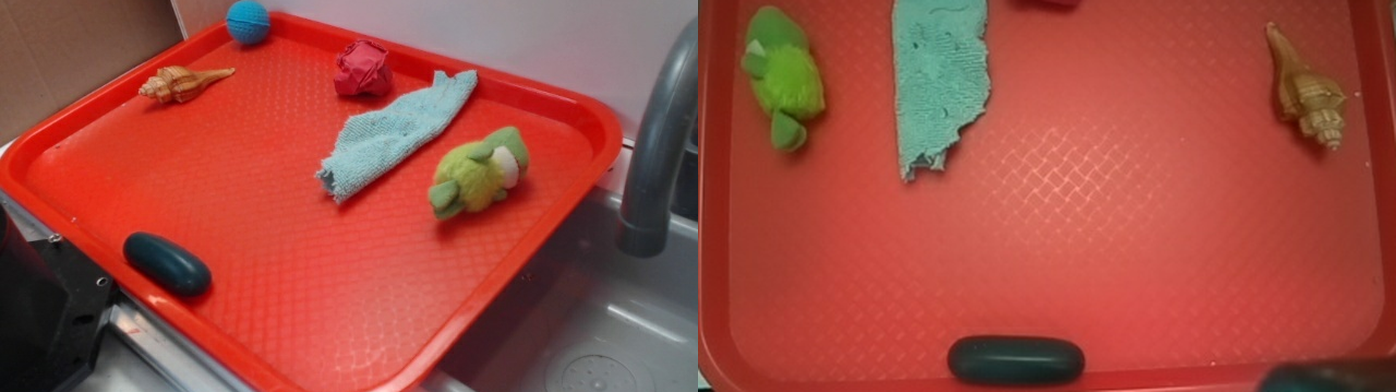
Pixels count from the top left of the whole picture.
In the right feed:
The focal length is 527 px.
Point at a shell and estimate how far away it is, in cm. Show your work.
Location: (1309, 89)
Edge pixels: (1279, 110), (1315, 72)
Span in the image = √((1315 - 1279)² + (110 - 72)²) = 52 px
Physical span ≈ 2.7 cm
Distance from the camera = focal length × physical span / span in the image = 527 × 2.7 / 52 = 27.4 cm
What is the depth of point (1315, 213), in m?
0.301
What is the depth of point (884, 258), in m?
0.296
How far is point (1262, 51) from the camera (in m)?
0.309
